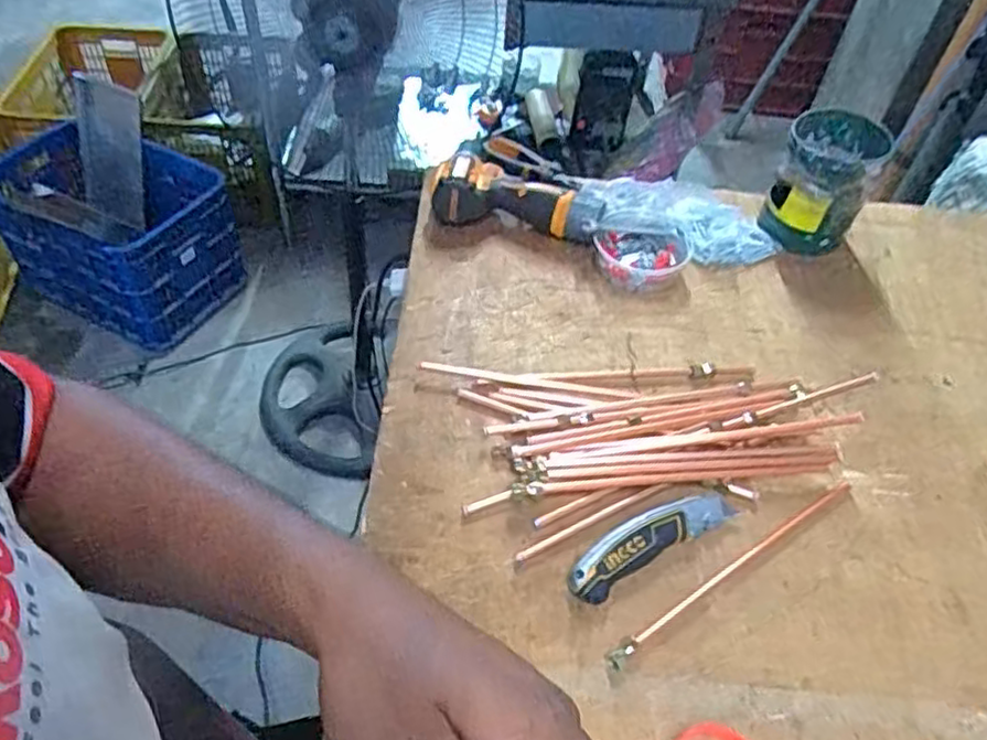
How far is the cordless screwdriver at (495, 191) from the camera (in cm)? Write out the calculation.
Edge pixels: (431, 186), (572, 206)
Real size across the view ≈ 17.4 cm
Apparent size = sqrt((572 - 431)^2 + (206 - 186)^2) = 142 px
Focal length ≈ 740 px
Depth = focal length * real size / apparent size = 740 * 17.4 / 142 = 90.7 cm
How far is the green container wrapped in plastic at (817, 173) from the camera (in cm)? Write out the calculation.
Edge pixels: (857, 113), (782, 249)
Real size across the view ≈ 18.7 cm
Apparent size = sqrt((857 - 782)^2 + (249 - 113)^2) = 155 px
Depth = focal length * real size / apparent size = 740 * 18.7 / 155 = 89.3 cm
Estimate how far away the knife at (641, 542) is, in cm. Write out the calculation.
Edge pixels: (569, 591), (718, 493)
Real size across the view ≈ 15.4 cm
Apparent size = sqrt((718 - 569)^2 + (591 - 493)^2) = 178 px
Depth = focal length * real size / apparent size = 740 * 15.4 / 178 = 64.0 cm
